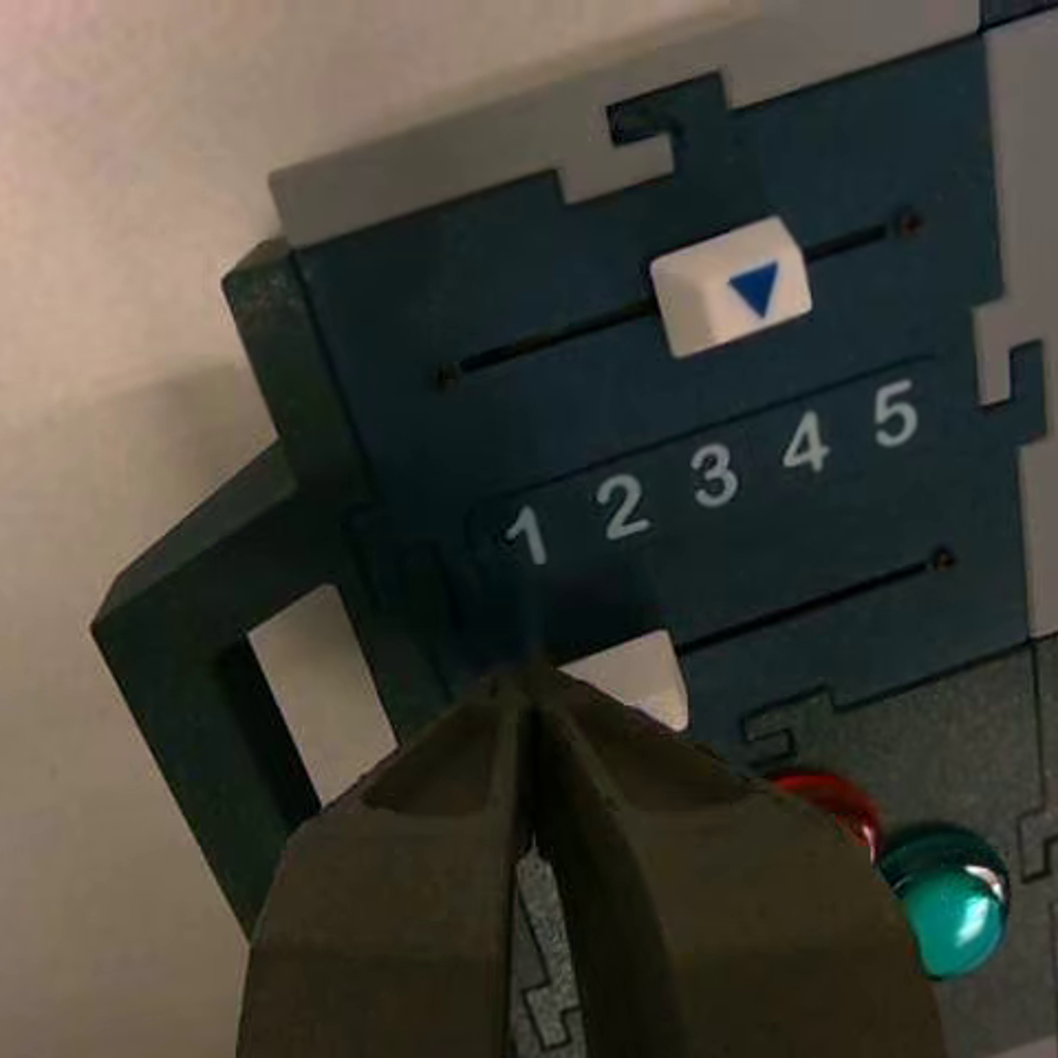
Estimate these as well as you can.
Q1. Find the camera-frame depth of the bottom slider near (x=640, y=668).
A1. 14.6 cm.

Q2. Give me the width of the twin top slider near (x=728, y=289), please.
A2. 1.9 cm.

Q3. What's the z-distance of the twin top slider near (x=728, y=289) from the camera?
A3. 12.1 cm.

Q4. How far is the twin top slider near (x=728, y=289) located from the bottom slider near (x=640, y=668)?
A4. 5.8 cm.

